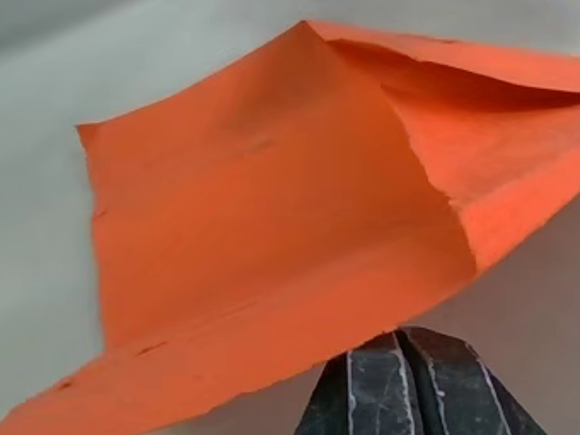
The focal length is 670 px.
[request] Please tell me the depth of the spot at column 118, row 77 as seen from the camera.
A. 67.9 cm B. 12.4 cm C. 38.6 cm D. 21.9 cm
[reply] D
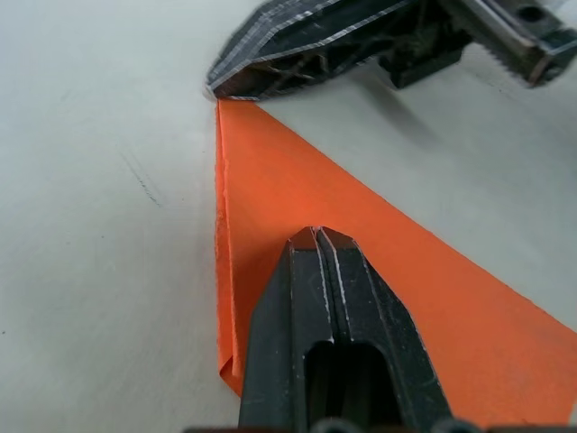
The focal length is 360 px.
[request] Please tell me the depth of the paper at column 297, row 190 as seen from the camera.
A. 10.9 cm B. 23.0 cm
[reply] A
